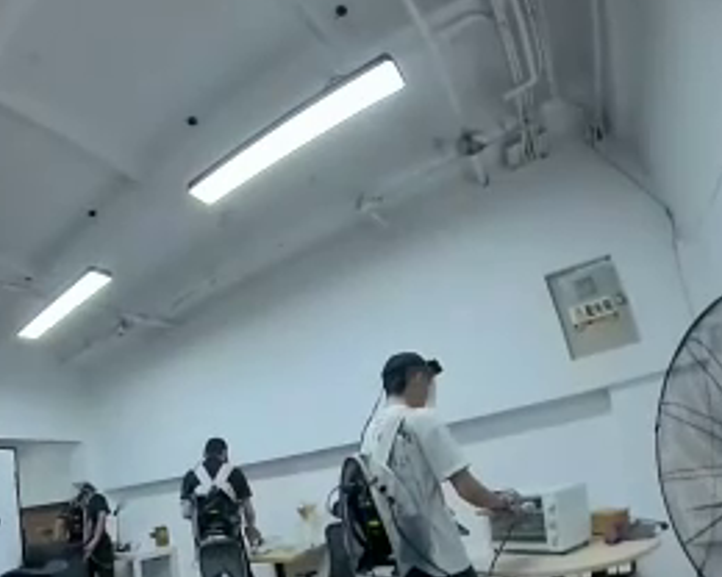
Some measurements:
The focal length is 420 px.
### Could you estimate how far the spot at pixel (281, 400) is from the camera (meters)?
3.46 meters

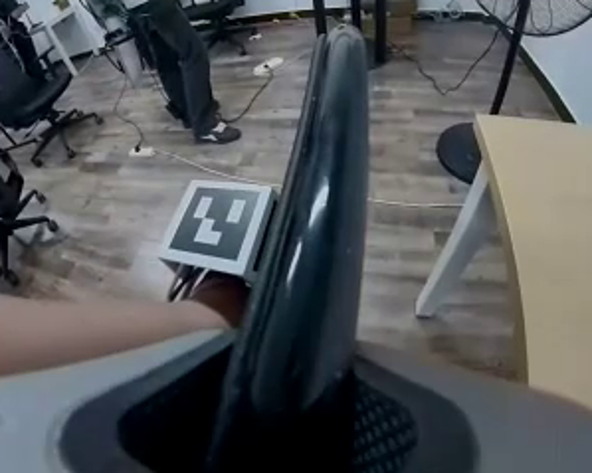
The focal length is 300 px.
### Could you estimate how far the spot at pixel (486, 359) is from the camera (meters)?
0.88 meters

